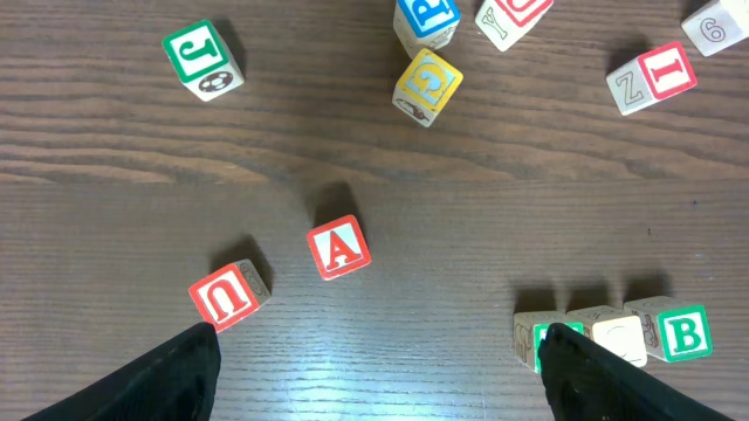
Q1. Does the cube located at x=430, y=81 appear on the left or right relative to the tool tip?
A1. right

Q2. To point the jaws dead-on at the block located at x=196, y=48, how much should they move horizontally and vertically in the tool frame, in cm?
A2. left: 10.4 cm; up: 6.1 cm

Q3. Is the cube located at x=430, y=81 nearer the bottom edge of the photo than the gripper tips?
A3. no

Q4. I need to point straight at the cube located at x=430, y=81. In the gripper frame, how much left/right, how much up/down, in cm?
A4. right: 3.1 cm; up: 4.3 cm

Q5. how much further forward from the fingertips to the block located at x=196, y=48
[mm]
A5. 165 mm

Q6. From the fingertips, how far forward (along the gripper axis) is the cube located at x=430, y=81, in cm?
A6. 16.2 cm

